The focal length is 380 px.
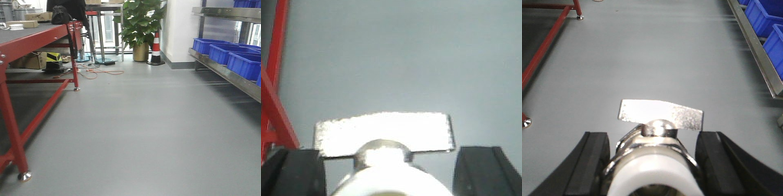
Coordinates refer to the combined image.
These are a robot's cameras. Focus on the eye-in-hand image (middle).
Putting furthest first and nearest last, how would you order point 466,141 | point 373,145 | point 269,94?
1. point 466,141
2. point 269,94
3. point 373,145

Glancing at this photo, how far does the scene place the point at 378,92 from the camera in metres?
1.49

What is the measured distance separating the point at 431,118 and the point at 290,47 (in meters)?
1.55

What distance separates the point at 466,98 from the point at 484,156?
1372 mm

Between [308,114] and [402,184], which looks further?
[308,114]

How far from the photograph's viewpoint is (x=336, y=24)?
1726 mm

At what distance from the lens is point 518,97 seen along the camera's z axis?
1454 mm

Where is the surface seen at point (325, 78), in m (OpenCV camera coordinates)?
(-0.269, -0.079, 1.544)

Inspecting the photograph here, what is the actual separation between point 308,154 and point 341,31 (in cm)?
161.7

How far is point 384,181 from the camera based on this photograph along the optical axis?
10.9 cm

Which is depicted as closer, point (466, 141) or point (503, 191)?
point (503, 191)

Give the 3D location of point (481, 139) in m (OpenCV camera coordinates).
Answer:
(0.318, 0.145, 1.368)

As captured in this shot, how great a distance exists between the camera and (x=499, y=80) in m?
1.50

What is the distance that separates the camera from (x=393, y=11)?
1759 mm

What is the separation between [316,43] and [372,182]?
1.60 m

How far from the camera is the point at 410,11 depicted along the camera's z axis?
1.75m

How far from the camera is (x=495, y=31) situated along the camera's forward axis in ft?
5.44

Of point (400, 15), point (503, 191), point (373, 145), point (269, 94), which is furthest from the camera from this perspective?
point (400, 15)

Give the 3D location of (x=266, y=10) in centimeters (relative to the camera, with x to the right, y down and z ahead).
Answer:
(-59.8, -41.9, 178.2)

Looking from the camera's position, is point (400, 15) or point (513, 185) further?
point (400, 15)

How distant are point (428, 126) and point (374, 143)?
0.197ft

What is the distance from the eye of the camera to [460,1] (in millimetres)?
1777

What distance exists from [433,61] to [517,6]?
517 mm
